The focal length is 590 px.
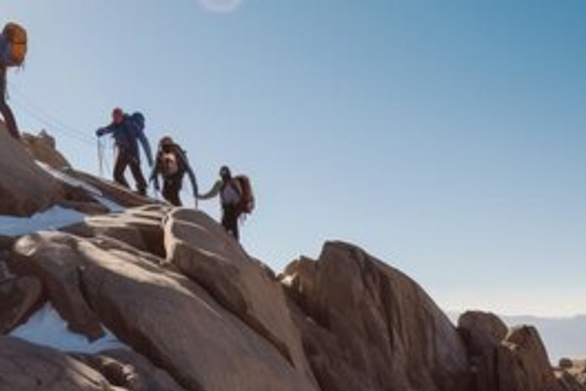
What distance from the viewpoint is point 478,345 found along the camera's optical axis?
27.7 meters

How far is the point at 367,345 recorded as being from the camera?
74.7ft

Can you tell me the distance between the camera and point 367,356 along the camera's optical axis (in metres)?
22.5

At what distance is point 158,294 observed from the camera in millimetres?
10788

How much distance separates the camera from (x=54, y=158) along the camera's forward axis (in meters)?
23.7

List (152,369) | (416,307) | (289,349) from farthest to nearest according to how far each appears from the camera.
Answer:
(416,307) → (289,349) → (152,369)

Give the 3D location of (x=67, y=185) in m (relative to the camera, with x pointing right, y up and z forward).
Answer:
(-7.07, 0.27, 17.62)

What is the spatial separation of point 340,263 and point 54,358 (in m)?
16.7

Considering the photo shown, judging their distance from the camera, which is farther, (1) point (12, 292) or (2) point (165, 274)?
(2) point (165, 274)

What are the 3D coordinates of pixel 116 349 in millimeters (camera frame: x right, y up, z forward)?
(-2857, -2427, 9445)

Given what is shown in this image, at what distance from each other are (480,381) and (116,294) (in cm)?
1951

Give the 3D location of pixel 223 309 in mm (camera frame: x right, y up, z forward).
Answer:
(-1608, -2365, 13014)

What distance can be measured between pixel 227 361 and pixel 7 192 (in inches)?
294

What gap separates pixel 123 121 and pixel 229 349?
1483cm

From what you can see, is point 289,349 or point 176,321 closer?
point 176,321

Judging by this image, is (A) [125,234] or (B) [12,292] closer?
(B) [12,292]

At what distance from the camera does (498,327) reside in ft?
98.1

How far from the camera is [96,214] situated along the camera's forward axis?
1585 centimetres

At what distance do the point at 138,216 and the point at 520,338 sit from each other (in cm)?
1902

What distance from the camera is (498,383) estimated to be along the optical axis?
85.4 feet

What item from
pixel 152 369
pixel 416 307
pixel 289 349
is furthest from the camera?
pixel 416 307

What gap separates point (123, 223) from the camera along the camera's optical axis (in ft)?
48.3

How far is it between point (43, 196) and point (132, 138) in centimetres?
913
